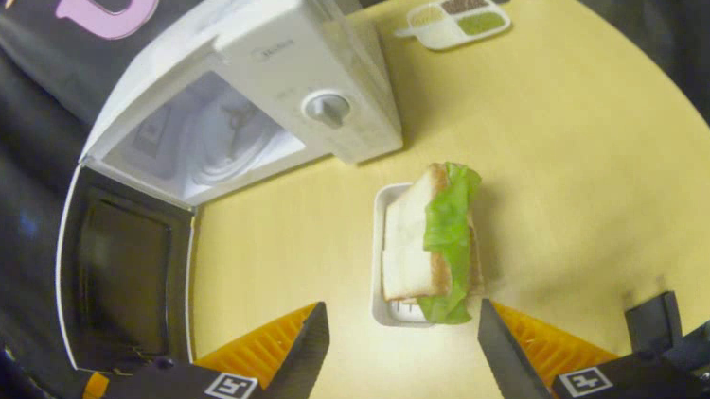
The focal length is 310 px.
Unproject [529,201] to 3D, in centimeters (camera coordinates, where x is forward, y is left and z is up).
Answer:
(27.8, -18.1, -0.5)

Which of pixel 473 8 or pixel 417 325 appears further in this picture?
pixel 473 8

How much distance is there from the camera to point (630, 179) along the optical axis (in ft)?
0.74

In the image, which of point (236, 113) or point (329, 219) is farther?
point (236, 113)

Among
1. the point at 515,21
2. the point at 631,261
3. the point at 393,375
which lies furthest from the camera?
the point at 515,21

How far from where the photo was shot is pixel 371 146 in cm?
34.8

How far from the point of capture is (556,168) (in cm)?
27.2

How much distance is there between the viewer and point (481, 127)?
32.9 centimetres

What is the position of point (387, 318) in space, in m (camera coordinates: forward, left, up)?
(0.288, -0.030, -0.138)

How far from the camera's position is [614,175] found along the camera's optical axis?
0.23m

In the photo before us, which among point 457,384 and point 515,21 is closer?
point 457,384

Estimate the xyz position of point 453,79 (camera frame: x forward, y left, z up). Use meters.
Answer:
(0.367, -0.131, 0.186)

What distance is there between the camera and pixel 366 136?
32.7cm

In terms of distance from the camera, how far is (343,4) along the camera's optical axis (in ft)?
0.89

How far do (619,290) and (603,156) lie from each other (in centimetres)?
16.9

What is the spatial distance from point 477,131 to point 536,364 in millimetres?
310

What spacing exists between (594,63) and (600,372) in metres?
0.42

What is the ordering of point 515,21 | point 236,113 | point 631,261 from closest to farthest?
point 631,261 → point 515,21 → point 236,113

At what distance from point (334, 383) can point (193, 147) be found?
505mm

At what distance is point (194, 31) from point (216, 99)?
334 mm

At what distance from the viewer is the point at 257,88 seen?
0.782 ft

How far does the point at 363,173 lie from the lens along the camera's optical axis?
1.266ft

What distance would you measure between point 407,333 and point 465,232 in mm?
169
